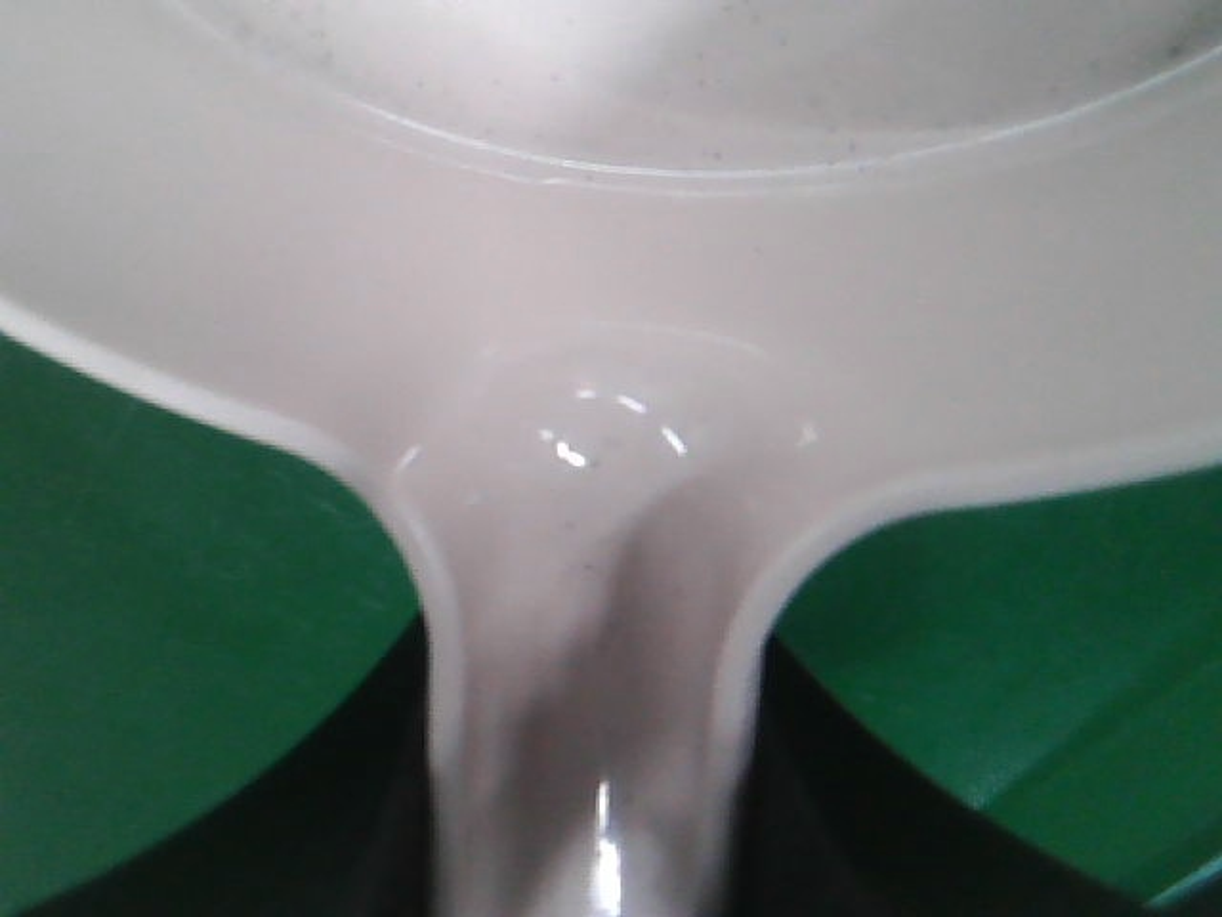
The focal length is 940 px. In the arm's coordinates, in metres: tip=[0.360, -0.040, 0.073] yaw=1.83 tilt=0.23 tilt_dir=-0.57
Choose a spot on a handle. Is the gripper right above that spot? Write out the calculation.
Handle: at (583, 726)
Where the gripper would land: (584, 653)
Gap right in the picture ≈ 0.003 m
Gap up in the picture ≈ 0.011 m (as if seen from straight overhead; perspective puts the point's pixel below the landing spot)
Picture right, in the arm's axes = (cos(yaw), sin(yaw)) = (cos(1.83), sin(1.83)) = (-0.256, 0.967)
Picture up, in the arm's axes = (-sin(yaw), cos(yaw)) = (-0.967, -0.256)
Move = gap right * picture right + gap up * picture up = 0.003 * (-0.256, 0.967) + 0.011 * (-0.967, -0.256) = (-0.011, 0.000) m
Goal = tip + move = (0.360, -0.040) + (-0.011, 0.000) = (0.349, -0.040) m
Length of the move = sqrt((-0.011)^2 + 0.000^2) = 0.011 m
Lined up (within 0.02 m)? 0.011 < 0.02, so yes
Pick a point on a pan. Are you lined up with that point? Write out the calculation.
Pan: at (611, 230)
Where the gripper would land: (584, 653)
Gap right in the picture ≈ -0.003 m
Gap up in the picture ≈ 0.044 m
Picture right, in the arm's axes = (cos(yaw), sin(yaw)) = (cos(1.83), sin(1.83)) = (-0.256, 0.967)
Picture up, in the arm's axes = (-sin(yaw), cos(yaw)) = (-0.967, -0.256)
Move = gap right * picture right + gap up * picture up = -0.003 * (-0.256, 0.967) + 0.044 * (-0.967, -0.256) = (-0.042, -0.014) m
Goal = tip + move = (0.360, -0.040) + (-0.042, -0.014) = (0.318, -0.054) m
Length of the move = sqrt((-0.042)^2 + (-0.014)^2) = 0.044 m
Lined up (within 0.02 m)? 0.044 >= 0.02, so no
